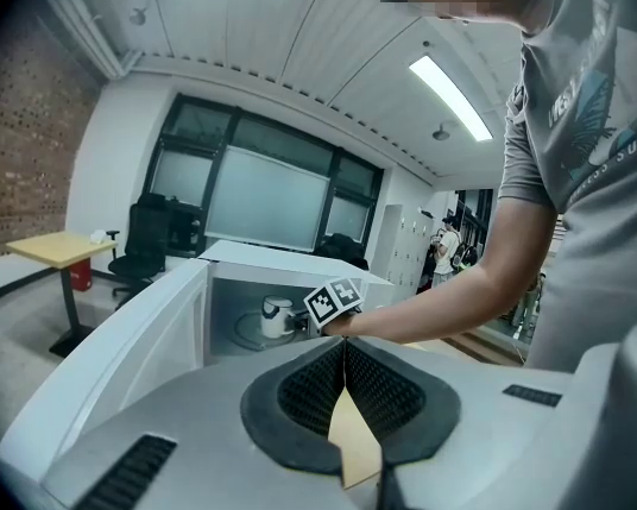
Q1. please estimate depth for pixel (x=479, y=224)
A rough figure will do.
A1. Looks like 391 cm.

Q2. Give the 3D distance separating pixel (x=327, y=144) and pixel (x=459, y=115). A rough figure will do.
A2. Looks like 213 cm.

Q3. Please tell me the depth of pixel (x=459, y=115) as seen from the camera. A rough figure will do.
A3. 114 cm, roughly.

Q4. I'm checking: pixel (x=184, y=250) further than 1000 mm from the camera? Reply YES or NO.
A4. YES

